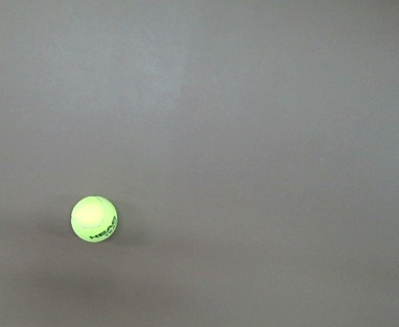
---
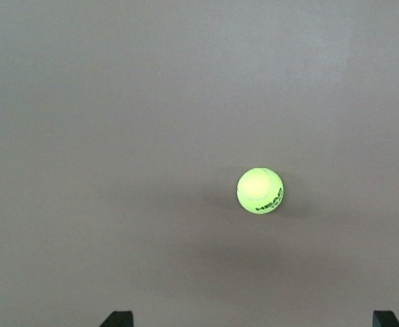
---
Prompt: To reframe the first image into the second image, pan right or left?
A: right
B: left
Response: B: left

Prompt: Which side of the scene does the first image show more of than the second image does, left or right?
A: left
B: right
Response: B: right

